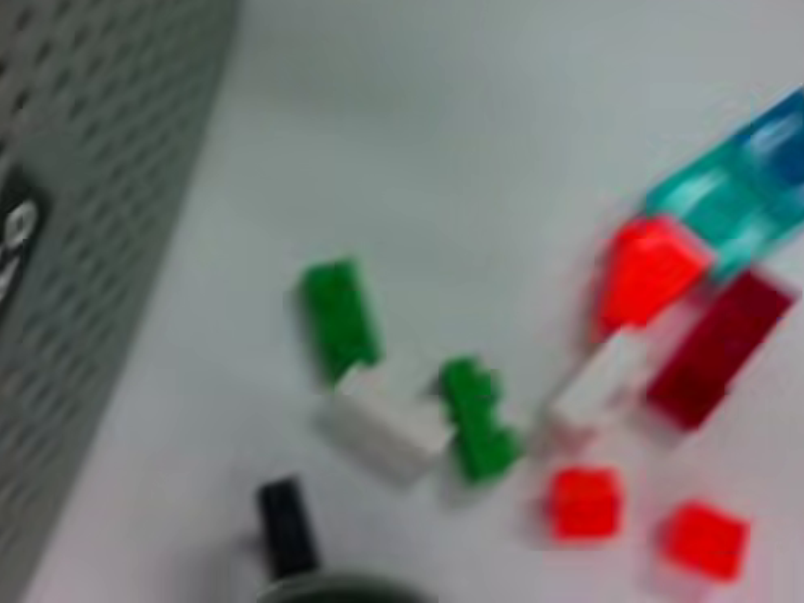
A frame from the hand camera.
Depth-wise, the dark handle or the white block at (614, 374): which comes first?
the dark handle
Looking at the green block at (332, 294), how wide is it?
about 1.6 centimetres
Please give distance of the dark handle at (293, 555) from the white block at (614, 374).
about 10.4 centimetres
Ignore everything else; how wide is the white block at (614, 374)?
about 1.6 centimetres
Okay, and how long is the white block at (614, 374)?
about 3.5 centimetres
